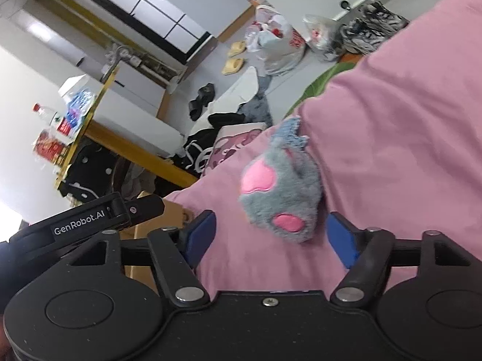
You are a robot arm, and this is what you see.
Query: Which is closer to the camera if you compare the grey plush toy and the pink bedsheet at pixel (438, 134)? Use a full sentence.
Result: Looking at the grey plush toy and the pink bedsheet, what sits nearer the lens is the pink bedsheet.
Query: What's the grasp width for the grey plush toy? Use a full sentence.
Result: The grey plush toy has a width of 76 mm.
